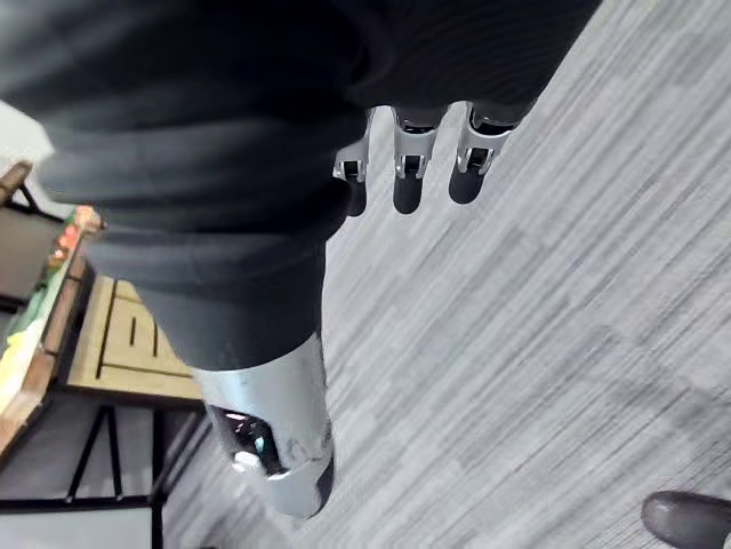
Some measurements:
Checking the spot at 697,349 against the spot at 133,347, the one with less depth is the spot at 697,349.
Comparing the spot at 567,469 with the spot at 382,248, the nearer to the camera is the spot at 567,469.
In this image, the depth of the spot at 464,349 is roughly 76.7 centimetres.
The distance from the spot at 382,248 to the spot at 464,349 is 42.8 centimetres.
